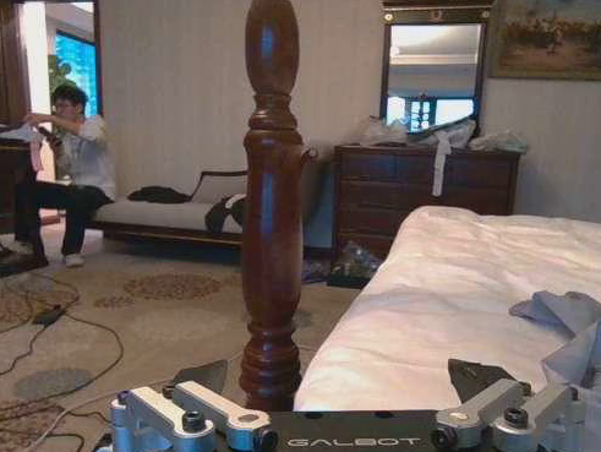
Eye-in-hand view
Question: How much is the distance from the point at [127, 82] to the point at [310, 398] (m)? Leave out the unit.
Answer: 4.3

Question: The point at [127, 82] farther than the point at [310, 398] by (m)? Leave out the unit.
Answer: 3.8

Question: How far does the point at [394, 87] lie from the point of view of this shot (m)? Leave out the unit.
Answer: 3.5

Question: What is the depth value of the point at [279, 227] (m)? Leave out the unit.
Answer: 0.7

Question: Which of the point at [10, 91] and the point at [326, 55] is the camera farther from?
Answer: point at [10, 91]

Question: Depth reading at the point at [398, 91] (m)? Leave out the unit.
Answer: 3.5

